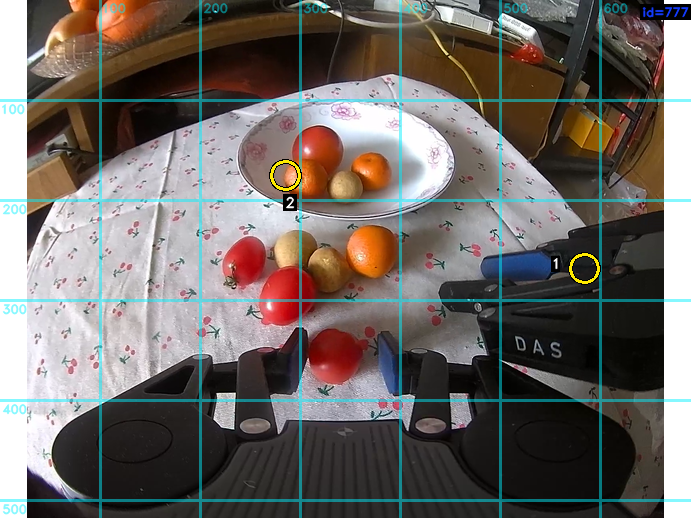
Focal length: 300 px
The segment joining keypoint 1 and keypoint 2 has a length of 20.6 cm.
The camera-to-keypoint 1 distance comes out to 12.6 cm.
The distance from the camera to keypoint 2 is 20.8 cm.
